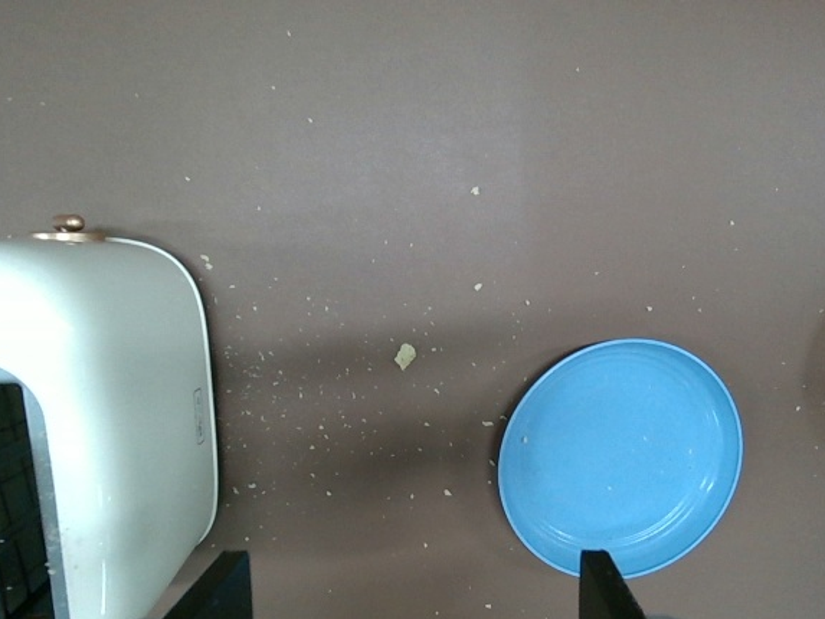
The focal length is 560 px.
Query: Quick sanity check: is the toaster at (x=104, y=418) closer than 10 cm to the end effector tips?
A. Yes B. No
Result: B. No
